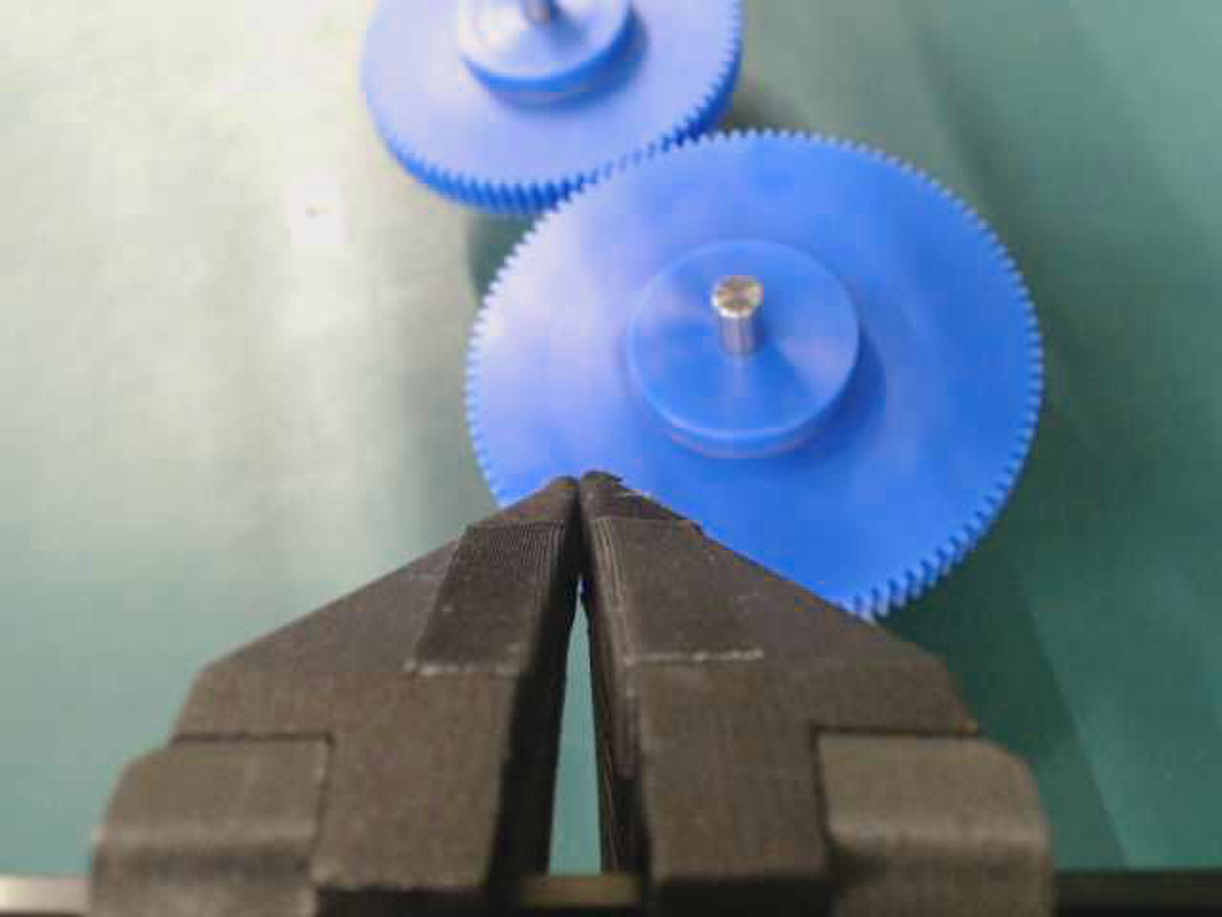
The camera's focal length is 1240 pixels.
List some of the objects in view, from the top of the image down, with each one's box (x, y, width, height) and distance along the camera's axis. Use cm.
1. blue plastic gear: [363, 0, 380, 216]; 36.9 cm
2. blue plastic gear: [468, 132, 575, 487]; 30.4 cm
3. metal peg: [712, 275, 52, 80]; 29.2 cm

